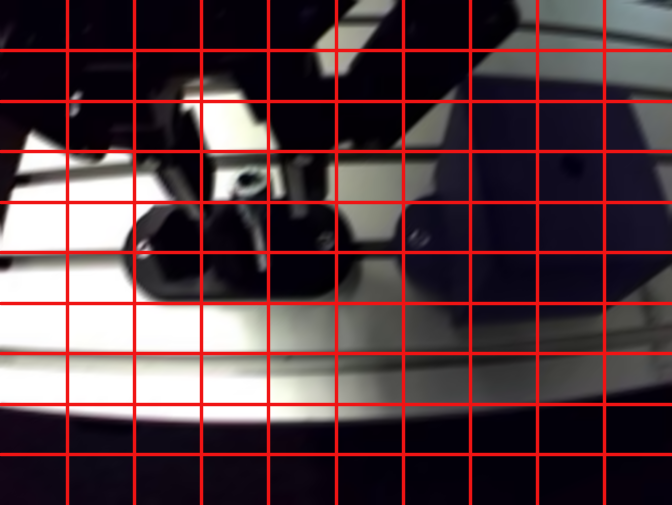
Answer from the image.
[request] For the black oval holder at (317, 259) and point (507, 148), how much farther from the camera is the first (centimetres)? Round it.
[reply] about 5 cm
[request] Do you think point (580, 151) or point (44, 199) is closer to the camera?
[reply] point (580, 151)
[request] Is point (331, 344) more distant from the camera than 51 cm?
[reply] no
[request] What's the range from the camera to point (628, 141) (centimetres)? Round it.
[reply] about 17 cm
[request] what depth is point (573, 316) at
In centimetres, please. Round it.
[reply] about 22 cm
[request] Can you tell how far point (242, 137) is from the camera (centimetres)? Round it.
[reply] about 25 cm
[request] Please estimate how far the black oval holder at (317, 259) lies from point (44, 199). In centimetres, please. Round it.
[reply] about 15 cm
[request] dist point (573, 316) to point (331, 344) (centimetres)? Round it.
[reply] about 11 cm
